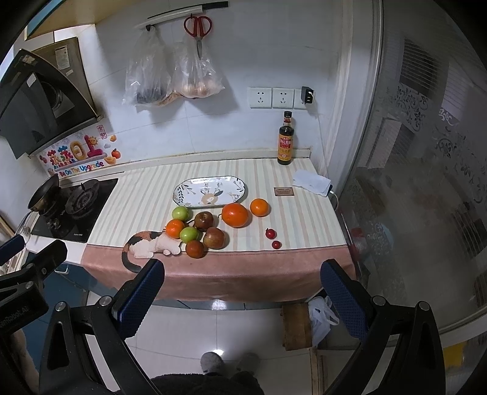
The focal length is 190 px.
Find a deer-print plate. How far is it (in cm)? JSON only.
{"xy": [224, 190], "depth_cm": 72.7}
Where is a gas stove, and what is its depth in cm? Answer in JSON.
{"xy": [83, 209], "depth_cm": 66.9}
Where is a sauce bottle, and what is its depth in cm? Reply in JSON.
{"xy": [286, 132], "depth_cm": 71.0}
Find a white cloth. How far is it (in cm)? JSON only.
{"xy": [315, 183], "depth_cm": 71.1}
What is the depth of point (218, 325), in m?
1.036
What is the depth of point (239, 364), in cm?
85.8
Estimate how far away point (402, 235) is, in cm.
42.2
